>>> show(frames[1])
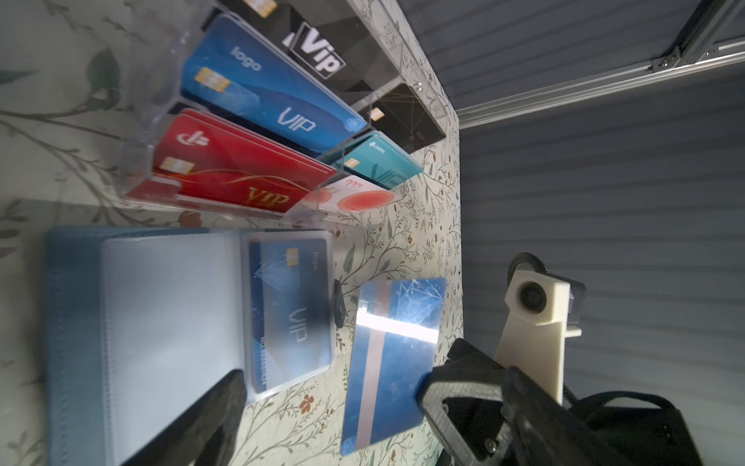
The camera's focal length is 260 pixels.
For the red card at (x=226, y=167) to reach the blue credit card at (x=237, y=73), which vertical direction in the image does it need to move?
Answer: Up
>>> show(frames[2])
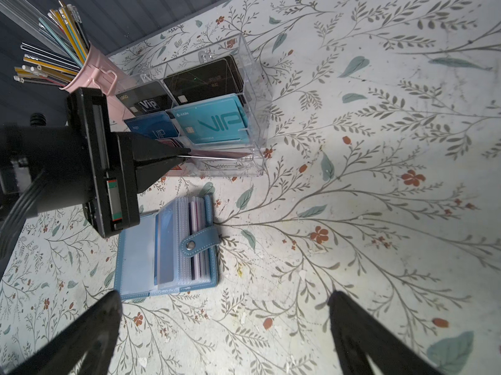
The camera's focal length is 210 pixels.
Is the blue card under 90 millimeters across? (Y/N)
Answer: Y
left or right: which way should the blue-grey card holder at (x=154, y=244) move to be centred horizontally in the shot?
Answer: Right
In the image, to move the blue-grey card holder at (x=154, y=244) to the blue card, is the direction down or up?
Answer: Up
